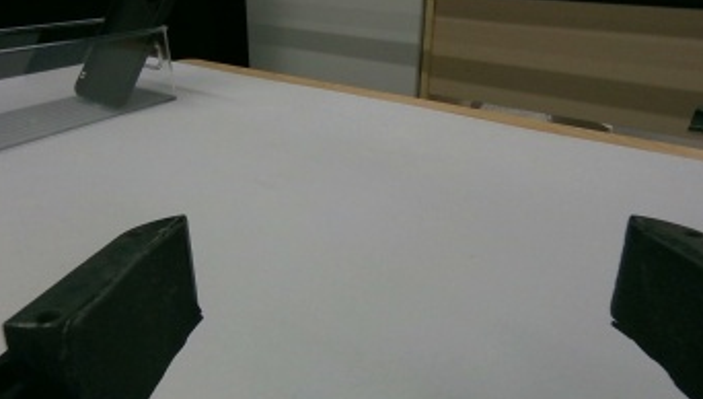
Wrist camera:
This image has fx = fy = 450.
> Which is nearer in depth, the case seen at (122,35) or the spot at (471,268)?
That would be the spot at (471,268).
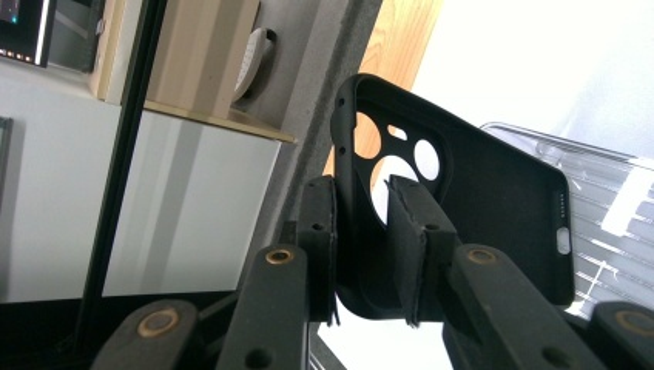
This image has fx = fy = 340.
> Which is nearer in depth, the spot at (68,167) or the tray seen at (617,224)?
That would be the tray seen at (617,224).
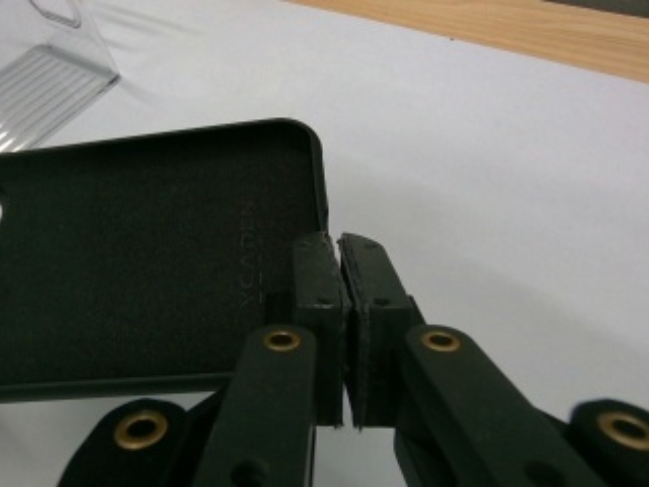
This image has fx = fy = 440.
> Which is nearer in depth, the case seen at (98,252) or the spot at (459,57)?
That would be the case seen at (98,252).
